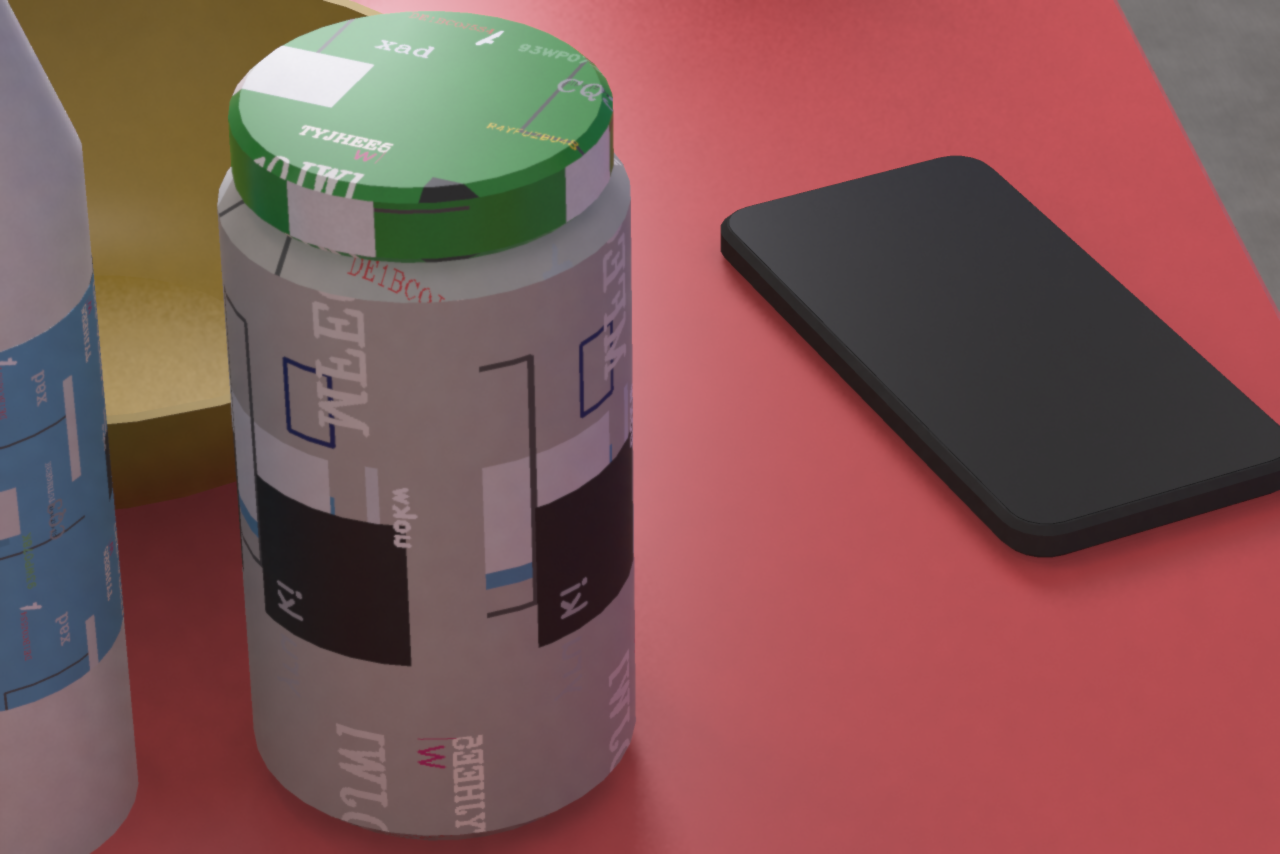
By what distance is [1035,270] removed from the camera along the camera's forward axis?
3.198ft

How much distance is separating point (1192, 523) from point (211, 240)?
9.34 inches

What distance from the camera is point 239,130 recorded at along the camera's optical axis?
759 millimetres

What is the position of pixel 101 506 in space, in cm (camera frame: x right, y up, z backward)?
(-9.8, -1.4, -78.8)

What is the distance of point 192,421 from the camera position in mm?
851

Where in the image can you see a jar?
(432, 420)

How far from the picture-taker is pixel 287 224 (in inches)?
29.61

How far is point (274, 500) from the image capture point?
0.785 metres

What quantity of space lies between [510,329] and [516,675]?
7.4cm

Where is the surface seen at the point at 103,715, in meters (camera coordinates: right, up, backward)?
(-0.099, -0.053, -0.807)

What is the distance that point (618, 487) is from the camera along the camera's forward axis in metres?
0.796

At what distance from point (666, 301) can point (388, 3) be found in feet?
0.525

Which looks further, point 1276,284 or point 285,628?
point 1276,284

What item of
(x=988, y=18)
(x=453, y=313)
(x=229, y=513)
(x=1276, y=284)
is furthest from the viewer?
(x=1276, y=284)

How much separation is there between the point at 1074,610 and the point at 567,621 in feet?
0.431

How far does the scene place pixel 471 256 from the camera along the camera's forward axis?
74.9cm

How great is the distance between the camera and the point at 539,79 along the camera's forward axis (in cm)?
77.2

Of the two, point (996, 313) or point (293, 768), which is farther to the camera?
point (996, 313)
